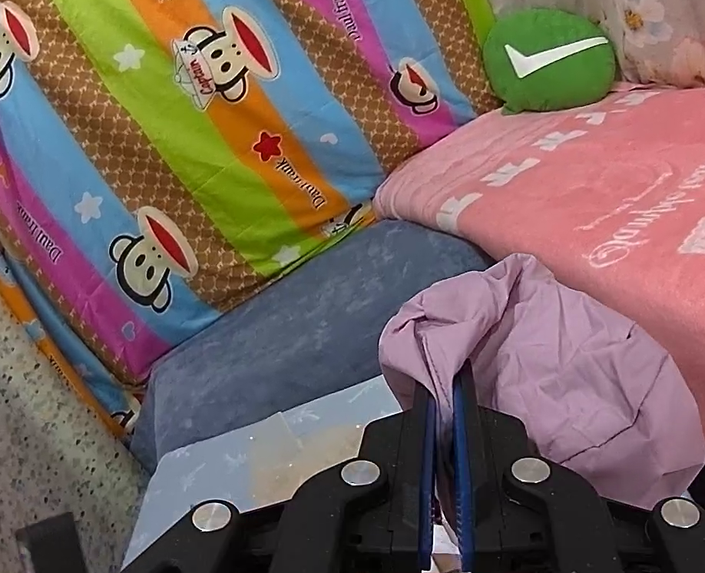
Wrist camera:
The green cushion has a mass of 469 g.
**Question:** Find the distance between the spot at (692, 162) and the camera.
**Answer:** about 58.1 centimeters

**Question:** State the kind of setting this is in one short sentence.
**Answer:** It looks like a home interior with a bed or sofa area covered in soft fabrics.

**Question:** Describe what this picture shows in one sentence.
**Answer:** A black gripper with blue-lined jaws holds a piece of light purple fabric near a blue-grey cushioned surface, with a pink cover, a green cushion with a white check mark and a colorful striped cloth with cartoon monkey faces behind it.

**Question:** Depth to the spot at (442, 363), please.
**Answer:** about 11.5 centimeters

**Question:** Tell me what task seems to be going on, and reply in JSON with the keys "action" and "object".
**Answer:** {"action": "gripping and lifting or moving", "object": "light purple fabric item"}

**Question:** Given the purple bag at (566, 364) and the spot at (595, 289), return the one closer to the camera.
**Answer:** the purple bag at (566, 364)

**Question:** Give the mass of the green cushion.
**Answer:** 469 g

